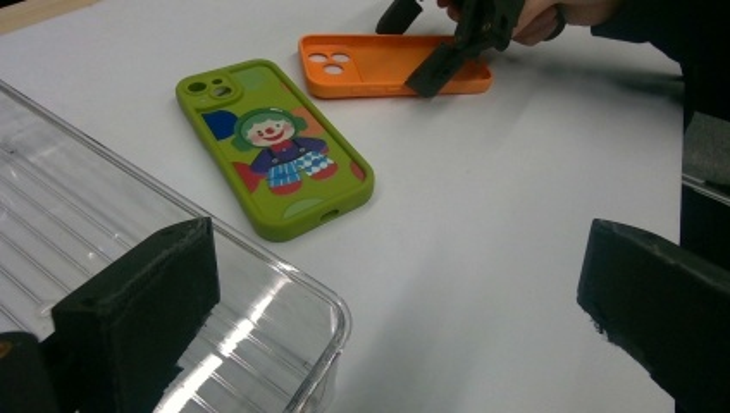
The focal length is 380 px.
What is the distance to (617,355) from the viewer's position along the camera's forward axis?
0.592ft

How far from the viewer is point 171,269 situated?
0.069m

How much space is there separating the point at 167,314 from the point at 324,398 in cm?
10.9

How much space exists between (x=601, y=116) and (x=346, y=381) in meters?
0.288

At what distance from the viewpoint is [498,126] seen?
281 millimetres

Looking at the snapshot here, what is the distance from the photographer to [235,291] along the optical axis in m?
0.181

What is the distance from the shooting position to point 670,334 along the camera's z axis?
6.7cm

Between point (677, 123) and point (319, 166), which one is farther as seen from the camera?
point (677, 123)

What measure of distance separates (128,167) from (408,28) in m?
0.276

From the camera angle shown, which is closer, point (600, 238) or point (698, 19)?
point (600, 238)

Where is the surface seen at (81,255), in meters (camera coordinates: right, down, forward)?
(-0.142, 0.024, 0.185)

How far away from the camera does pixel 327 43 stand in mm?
320

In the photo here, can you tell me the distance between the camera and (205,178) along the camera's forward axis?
0.224m

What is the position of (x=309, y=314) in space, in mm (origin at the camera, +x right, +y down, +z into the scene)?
(-27, 51, 178)

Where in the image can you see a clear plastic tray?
(104, 250)

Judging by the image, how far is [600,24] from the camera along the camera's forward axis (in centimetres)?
30.6

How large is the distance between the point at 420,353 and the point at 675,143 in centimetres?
27.5

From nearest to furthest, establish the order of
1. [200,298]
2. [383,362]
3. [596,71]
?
[200,298] → [383,362] → [596,71]
